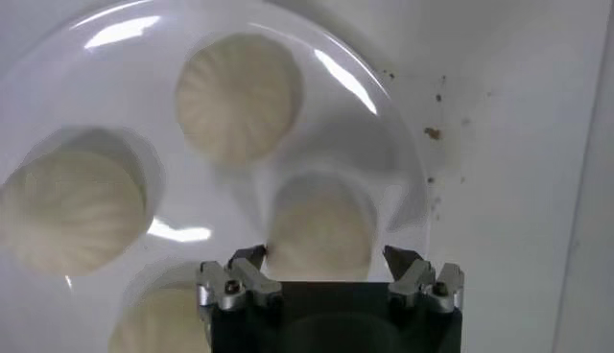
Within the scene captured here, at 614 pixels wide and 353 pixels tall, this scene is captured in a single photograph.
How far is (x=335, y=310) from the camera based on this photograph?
144mm

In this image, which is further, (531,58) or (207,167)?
(531,58)

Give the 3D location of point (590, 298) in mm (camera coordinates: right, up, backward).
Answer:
(255, -108, -288)

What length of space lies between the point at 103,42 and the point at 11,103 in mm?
66

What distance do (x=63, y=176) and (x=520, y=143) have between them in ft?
1.14

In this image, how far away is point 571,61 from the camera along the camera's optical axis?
11.04 inches

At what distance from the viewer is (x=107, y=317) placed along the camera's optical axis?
0.23 m

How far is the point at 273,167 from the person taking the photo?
242 mm

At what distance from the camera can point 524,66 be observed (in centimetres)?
27.4

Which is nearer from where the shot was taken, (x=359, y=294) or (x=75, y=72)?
(x=359, y=294)

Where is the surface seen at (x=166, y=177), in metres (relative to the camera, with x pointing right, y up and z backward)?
(-0.105, 0.002, -0.231)

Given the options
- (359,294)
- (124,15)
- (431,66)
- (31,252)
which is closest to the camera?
(359,294)

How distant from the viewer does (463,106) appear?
267mm

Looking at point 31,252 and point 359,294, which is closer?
point 359,294

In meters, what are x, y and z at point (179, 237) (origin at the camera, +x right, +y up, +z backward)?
(-0.097, -0.043, -0.236)

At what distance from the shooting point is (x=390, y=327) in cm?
13.3

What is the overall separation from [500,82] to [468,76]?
3.1 centimetres

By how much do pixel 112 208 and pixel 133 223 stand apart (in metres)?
0.02

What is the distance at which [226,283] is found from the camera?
0.493 ft

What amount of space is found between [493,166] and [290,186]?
0.18 meters

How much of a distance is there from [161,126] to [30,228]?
3.81 inches

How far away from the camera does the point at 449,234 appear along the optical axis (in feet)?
0.89

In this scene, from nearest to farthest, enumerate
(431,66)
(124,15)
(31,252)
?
1. (31,252)
2. (124,15)
3. (431,66)
